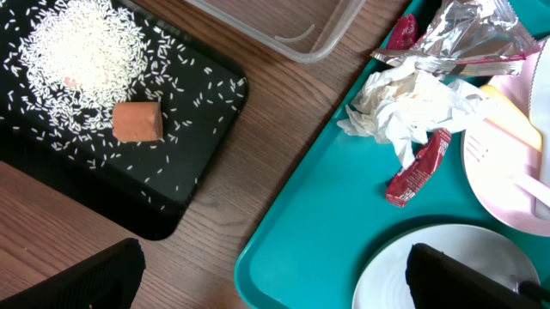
Looking at this image, if the gripper moves 8cm forward, will the fingertips stop short of the foil wrapper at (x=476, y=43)? True or false? Answer: True
Horizontal position check: is the foil wrapper right or left of the black tray at (x=143, y=205) in the image? Answer: Right
In the image, should the black tray at (x=143, y=205) move up or down to reach the foil wrapper? Answer: Up
With respect to the red sachet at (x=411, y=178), is the black tray at (x=143, y=205) on the right or the left as seen in the photo? Answer: Left
Compared to the red sachet, which way vertically is the foil wrapper in the image, down or up? Answer: Up
